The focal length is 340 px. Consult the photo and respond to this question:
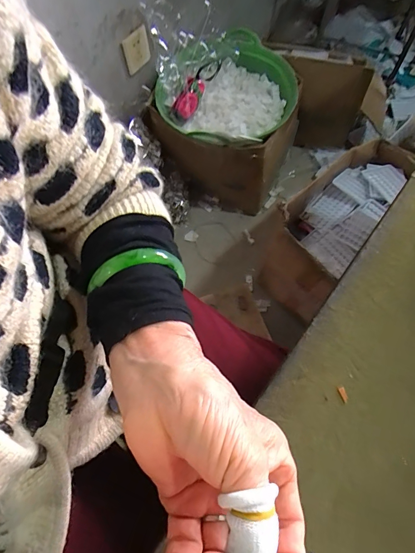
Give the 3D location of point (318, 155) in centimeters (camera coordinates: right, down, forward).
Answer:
(40.7, -44.4, 124.7)

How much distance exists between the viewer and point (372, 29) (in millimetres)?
1526

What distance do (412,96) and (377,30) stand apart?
1.342 feet

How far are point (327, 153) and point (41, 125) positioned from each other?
121.5 centimetres

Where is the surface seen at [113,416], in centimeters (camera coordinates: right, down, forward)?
(-8.6, 12.8, 31.1)

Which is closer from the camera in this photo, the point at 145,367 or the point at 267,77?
the point at 145,367

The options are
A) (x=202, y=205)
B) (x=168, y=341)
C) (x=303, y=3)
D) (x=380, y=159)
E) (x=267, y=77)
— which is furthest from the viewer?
(x=303, y=3)

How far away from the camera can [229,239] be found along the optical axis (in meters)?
1.150

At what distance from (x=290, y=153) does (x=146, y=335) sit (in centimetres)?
124.2

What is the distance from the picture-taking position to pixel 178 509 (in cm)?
19.2

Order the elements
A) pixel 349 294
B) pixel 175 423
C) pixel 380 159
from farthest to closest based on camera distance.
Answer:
pixel 380 159
pixel 349 294
pixel 175 423

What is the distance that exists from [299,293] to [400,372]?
62.5 cm

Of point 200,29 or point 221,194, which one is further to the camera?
point 221,194

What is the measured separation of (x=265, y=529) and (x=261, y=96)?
42.65 inches

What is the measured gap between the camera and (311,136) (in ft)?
4.318

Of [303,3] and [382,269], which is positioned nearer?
[382,269]

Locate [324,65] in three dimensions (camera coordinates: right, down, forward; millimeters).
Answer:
(358, -647, 1040)

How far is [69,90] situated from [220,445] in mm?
230

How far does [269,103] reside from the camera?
965mm

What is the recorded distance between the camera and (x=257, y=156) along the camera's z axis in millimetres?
917

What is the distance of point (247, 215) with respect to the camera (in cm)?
115.7

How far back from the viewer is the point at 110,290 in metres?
0.231

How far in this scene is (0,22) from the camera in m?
0.154
